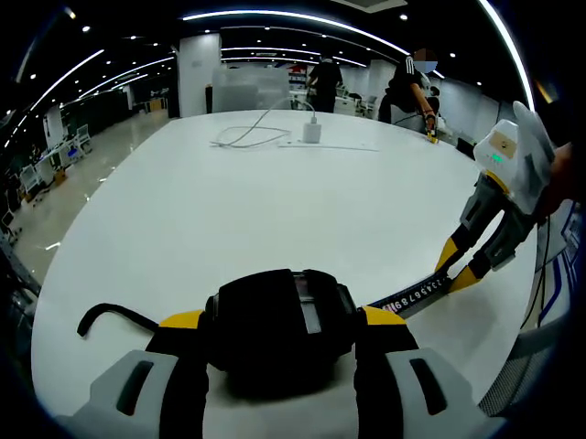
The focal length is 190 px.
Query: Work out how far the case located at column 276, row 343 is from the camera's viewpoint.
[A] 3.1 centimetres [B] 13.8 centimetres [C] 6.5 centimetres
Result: C
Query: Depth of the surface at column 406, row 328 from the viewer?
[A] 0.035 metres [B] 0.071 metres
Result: B
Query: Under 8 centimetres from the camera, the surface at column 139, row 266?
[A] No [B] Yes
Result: A
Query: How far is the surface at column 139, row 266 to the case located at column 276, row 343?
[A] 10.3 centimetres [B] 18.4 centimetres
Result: B
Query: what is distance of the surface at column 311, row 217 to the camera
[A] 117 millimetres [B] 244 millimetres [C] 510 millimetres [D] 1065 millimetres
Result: B
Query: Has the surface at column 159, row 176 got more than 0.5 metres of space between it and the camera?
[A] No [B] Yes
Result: A
